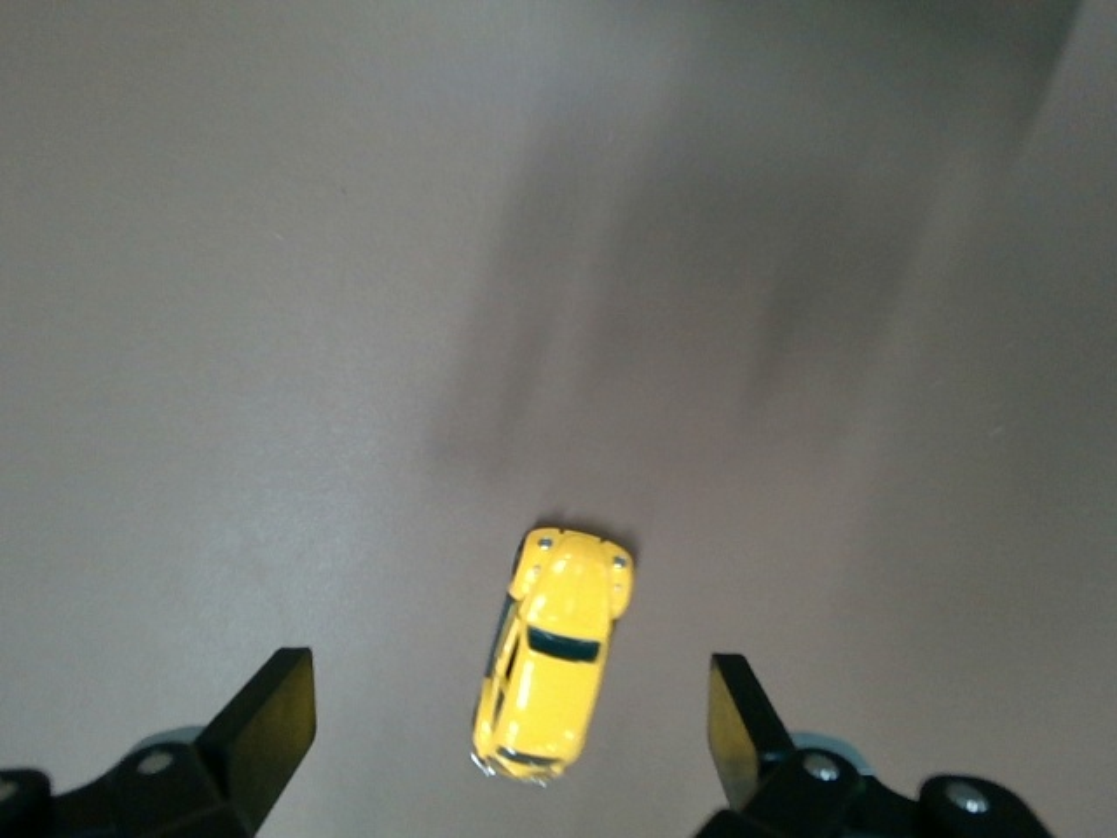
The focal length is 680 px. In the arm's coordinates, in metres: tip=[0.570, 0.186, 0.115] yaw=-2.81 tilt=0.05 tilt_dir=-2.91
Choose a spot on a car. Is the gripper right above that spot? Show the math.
Car: pixel (568, 594)
Spot straight below the gripper: (520, 530)
Gap right in the picture ≈ 0.018 m
Gap up in the picture ≈ -0.020 m
Picture right, in the arm's axes = (cos(yaw), sin(yaw)) = (cos(-2.81), sin(-2.81)) = (-0.946, -0.326)
Picture up, in the arm's axes = (-sin(yaw), cos(yaw)) = (0.326, -0.946)
Move = gap right × picture right + gap up × picture up = 0.018 × (-0.946, -0.326) + (-0.020) × (0.326, -0.946) = (-0.024, 0.013) m
New position = tip + move = (0.570, 0.186) + (-0.024, 0.013) = (0.546, 0.199) m
Distance to move = √((-0.024)² + 0.013²) = 0.027 m
Lined up (within 0.02 m)? 0.027 ≥ 0.02, so no
